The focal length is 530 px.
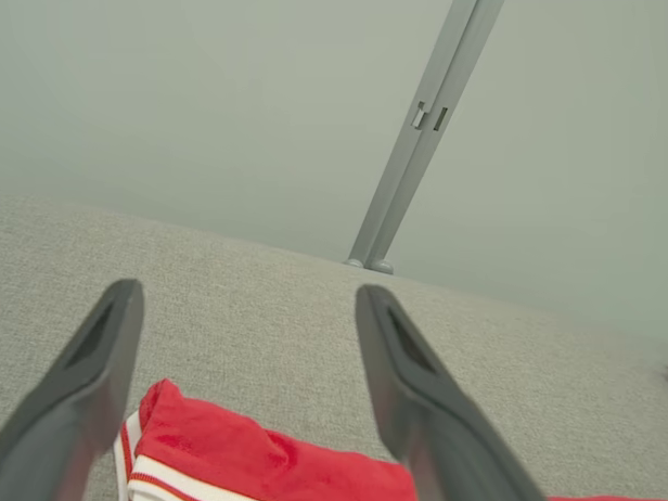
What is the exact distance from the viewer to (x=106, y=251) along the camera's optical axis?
1.263 ft

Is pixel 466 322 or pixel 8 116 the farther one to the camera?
pixel 8 116

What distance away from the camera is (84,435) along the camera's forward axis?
0.067 meters

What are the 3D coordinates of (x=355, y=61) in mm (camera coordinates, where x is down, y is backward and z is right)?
(-252, -731, 26)

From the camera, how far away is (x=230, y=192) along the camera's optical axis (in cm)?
77.4

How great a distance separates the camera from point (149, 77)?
68.1cm

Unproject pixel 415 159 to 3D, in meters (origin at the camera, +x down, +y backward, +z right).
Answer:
(-0.132, -0.814, 0.116)

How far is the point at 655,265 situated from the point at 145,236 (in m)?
0.878

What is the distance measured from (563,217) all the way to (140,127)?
0.661 m

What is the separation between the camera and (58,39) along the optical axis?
636 mm

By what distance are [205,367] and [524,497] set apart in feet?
0.860

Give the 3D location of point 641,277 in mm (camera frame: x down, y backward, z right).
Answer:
(46, -989, 508)

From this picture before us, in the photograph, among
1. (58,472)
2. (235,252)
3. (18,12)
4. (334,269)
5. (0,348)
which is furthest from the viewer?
(18,12)

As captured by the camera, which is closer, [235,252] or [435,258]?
[235,252]

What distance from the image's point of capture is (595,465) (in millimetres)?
366

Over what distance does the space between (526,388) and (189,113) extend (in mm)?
535

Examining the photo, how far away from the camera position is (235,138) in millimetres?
741

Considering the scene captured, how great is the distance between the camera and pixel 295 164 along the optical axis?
2.543ft

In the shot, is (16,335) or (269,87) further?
(269,87)

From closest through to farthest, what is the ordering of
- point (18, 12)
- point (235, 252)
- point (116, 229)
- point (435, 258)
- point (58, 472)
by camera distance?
point (58, 472) → point (116, 229) → point (235, 252) → point (18, 12) → point (435, 258)

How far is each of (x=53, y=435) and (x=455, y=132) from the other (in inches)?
31.49

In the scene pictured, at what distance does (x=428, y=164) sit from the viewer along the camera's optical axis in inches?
32.41

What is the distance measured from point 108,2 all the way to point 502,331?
59.0cm
